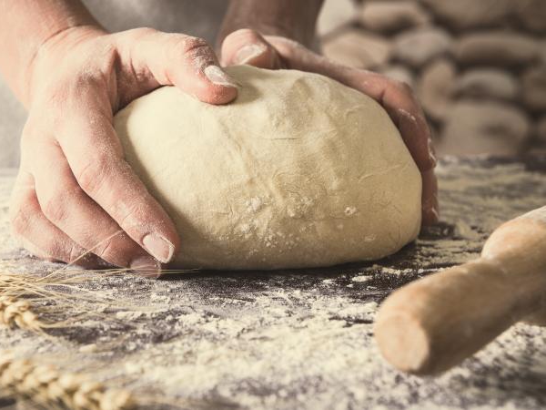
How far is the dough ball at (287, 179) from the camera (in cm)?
59.9
